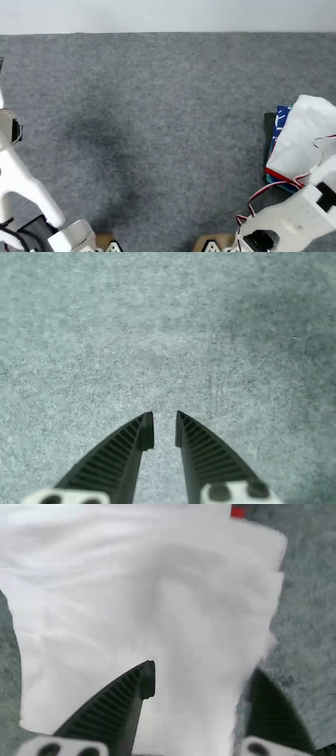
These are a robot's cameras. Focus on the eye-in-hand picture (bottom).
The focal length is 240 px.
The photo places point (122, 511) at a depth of 19.9 cm.
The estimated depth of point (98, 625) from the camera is 21.4 cm.
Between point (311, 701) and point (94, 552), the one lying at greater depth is point (311, 701).
